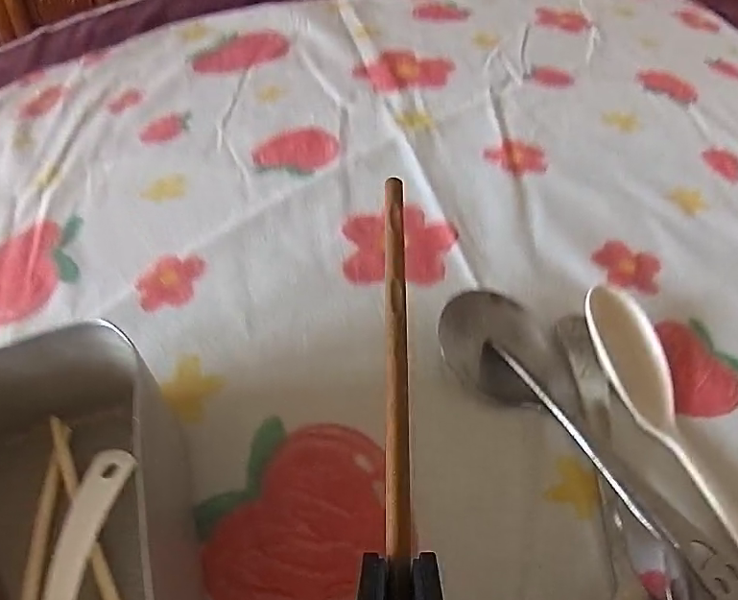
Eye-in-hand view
Question: the surface at (120, 531) further than 9 inches from cam
True or false?
Answer: false

Question: Work out how far the surface at (501, 599) is from the camera's viewpoint. Answer in a sentence.
Answer: The camera is 6.7 inches from the surface at (501, 599).

Question: Report the depth value at the surface at (350, 383). Tell me briefly.
Answer: About 9.0 inches from the camera.

Question: What depth would a depth sensor at the camera report for the surface at (260, 37)? Tell me briefly.
Answer: 17.8 inches or so.

